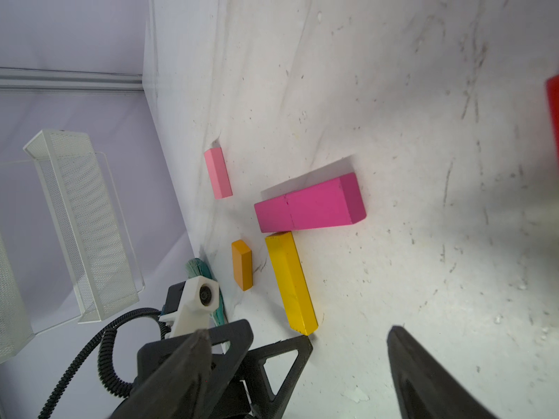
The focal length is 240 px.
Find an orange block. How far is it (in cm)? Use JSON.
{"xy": [242, 264], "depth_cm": 31.8}
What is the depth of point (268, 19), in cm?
18.2
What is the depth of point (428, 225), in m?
0.124
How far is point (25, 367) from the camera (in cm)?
47.6
